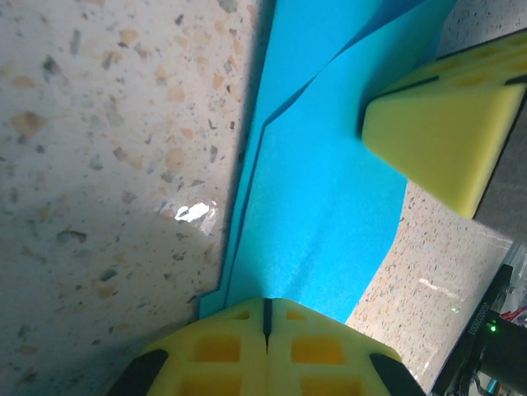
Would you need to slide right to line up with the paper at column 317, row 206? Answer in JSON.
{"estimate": true}

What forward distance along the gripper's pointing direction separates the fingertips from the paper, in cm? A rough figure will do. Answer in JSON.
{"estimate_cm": 2}

